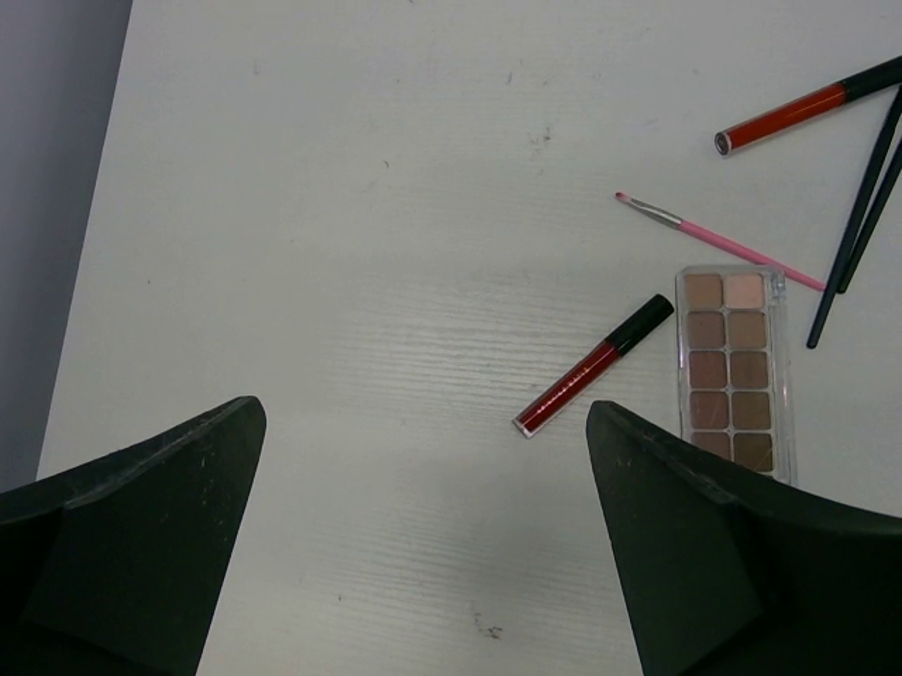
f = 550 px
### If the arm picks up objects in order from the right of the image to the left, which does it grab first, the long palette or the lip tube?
the long palette

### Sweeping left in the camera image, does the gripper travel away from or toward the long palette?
away from

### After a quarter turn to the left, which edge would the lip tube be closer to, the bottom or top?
top

